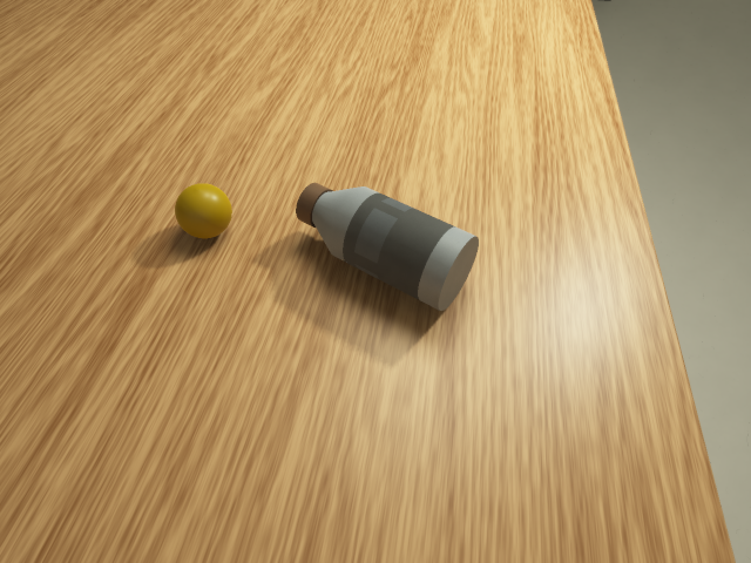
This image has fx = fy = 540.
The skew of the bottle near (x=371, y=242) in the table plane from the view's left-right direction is 34 degrees.
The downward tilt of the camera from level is 48 degrees.
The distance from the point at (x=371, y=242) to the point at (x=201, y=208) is 124 millimetres.
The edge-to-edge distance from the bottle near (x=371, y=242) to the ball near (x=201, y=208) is 49 millimetres.
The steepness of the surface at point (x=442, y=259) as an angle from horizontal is 35 degrees.
